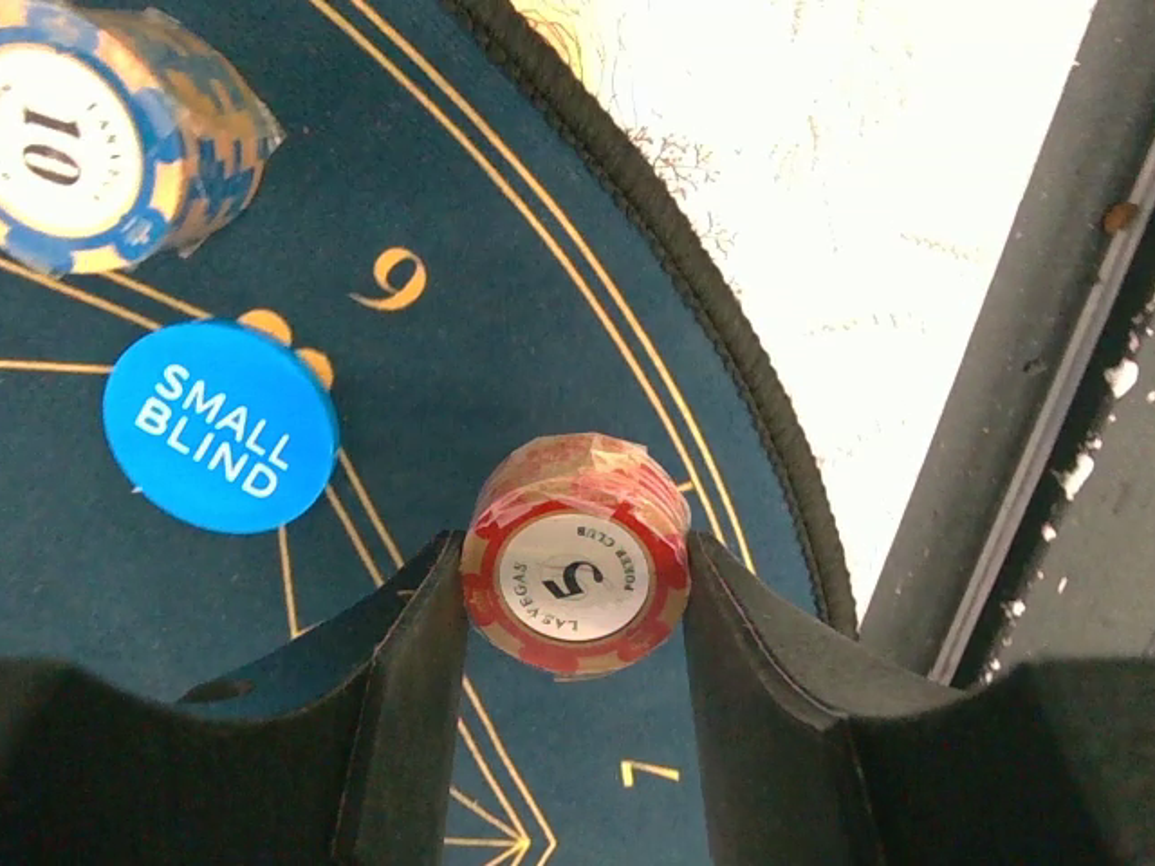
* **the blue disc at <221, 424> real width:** 50 mm
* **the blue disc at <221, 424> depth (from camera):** 169 mm
